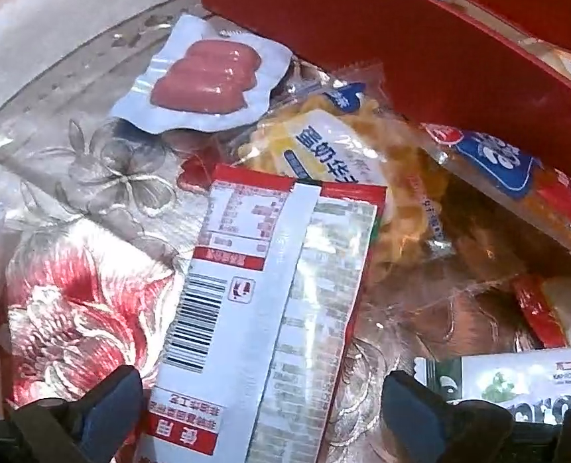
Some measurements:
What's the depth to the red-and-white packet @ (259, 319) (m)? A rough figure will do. 0.15 m
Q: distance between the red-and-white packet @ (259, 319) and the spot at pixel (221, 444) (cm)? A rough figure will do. 4 cm
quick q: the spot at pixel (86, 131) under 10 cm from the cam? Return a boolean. false
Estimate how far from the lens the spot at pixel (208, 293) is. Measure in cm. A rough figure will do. 16 cm
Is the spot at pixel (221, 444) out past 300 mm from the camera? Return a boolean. false
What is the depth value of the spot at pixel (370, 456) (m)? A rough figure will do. 0.16 m
